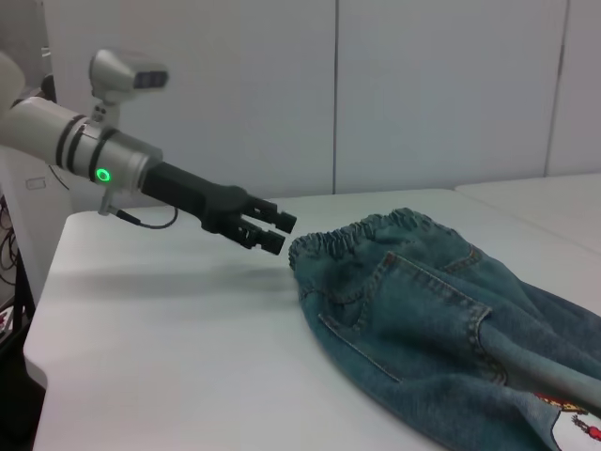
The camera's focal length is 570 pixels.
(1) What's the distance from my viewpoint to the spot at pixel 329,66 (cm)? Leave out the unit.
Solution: 86.5
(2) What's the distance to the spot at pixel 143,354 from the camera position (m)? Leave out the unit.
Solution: 0.449
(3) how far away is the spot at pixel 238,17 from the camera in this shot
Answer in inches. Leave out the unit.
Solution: 32.1
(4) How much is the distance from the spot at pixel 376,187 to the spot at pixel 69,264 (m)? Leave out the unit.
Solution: 0.506
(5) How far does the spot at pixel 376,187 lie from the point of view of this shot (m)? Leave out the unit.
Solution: 0.953
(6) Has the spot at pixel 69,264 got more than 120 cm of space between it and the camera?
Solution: no
